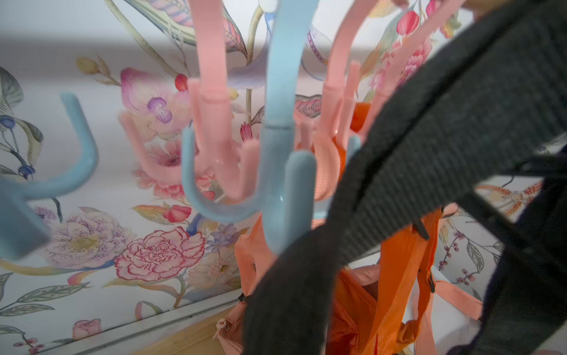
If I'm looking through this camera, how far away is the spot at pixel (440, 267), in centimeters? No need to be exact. About 65 cm
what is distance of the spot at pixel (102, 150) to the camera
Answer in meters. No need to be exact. About 0.25 m
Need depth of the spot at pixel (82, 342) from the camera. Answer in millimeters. About 399 mm
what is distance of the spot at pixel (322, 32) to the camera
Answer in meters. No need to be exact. About 0.28 m
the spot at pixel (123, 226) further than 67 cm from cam No
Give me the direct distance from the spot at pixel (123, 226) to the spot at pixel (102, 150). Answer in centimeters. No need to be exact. About 13 cm
